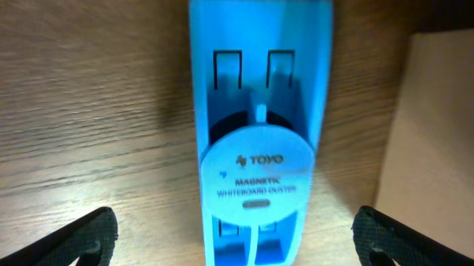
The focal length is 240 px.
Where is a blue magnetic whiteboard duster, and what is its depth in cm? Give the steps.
Pixel: (261, 39)
Edges: (196, 133), (319, 133)
Apparent size = 319 - 196 = 123 px
Real size ≈ 5.1 cm
Distance = focal length · real size / apparent size = 240 · 5.1 / 123 = 10.0 cm
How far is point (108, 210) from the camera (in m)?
0.09
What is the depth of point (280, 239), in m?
0.14
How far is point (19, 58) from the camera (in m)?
0.10
